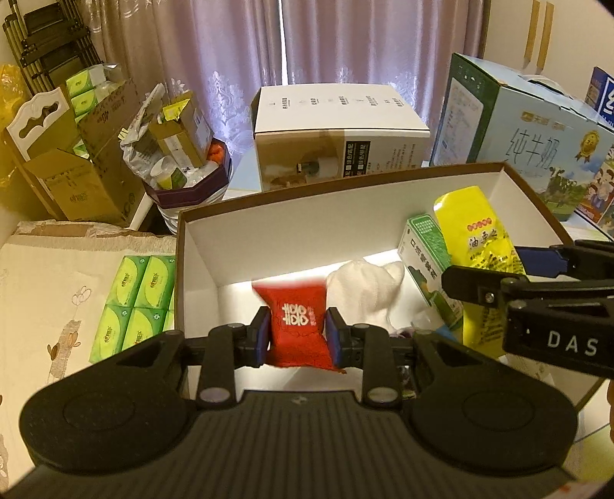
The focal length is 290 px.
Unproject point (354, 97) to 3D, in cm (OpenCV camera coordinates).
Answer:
(6.5, -17.3, 30.3)

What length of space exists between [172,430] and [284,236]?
0.223 m

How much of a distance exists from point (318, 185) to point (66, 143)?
3.444 ft

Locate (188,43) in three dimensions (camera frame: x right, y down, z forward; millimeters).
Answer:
(-503, -903, 985)

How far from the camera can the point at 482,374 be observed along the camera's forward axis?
0.060 metres

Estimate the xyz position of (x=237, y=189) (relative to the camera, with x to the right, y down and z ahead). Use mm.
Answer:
(-90, -78, 404)

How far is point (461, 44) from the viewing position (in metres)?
0.801

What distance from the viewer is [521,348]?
0.075 meters

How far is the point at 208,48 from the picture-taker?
1.017 metres

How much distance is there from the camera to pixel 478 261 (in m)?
0.140

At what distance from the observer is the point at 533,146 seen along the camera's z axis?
24.8 centimetres

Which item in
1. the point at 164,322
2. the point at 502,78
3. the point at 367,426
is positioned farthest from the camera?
the point at 164,322

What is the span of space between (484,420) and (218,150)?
957 mm

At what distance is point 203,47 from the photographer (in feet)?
3.306

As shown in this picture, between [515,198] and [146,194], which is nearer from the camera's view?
[515,198]

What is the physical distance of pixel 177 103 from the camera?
73.9cm

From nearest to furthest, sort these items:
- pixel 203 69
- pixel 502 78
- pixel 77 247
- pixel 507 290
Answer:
1. pixel 507 290
2. pixel 502 78
3. pixel 77 247
4. pixel 203 69

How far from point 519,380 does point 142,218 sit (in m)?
1.008

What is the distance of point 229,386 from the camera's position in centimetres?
6.4

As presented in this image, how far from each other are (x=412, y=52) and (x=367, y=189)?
1086mm

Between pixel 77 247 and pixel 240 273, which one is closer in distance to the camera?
pixel 240 273

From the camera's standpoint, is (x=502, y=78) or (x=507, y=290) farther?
(x=502, y=78)

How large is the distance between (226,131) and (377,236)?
1.271 metres
